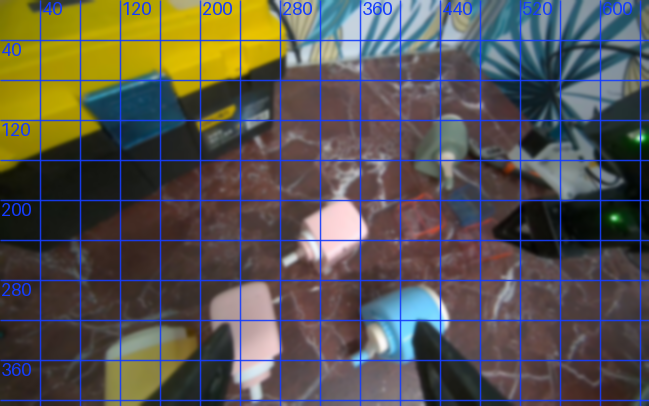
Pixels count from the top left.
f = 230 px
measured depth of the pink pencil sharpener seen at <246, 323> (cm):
20.1
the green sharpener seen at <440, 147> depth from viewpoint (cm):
36.3
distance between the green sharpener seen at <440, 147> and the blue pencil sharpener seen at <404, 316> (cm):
25.6
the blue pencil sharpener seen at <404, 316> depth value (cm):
22.4
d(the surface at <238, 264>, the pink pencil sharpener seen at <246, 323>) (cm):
10.7
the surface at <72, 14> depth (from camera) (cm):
18.5
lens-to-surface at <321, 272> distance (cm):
31.1
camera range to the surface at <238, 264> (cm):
29.6
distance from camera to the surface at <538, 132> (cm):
28.1
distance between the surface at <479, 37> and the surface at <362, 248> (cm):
72.7
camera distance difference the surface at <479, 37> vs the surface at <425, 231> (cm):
29.8
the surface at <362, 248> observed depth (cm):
33.8
